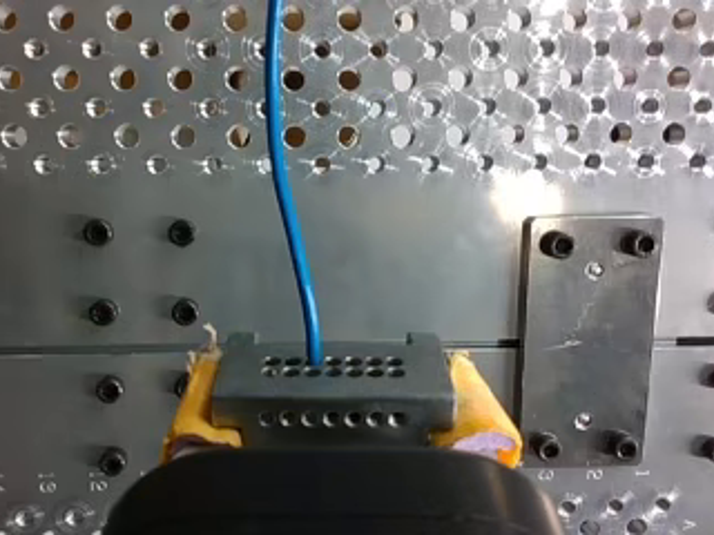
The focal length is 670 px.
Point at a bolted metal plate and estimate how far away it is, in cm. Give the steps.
Position in the image: (590, 253)
Edge pixels: (584, 464), (594, 217)
Span in pixels = √((594 − 584)² + (464 − 217)²) = 247 px
Actual span ≈ 9.9 cm
Depth = focal length × actual span ÷ span in pixels = 670 × 9.9 ÷ 247 = 26.9 cm
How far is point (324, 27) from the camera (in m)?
0.24
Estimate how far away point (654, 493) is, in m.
0.28
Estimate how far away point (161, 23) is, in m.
0.23
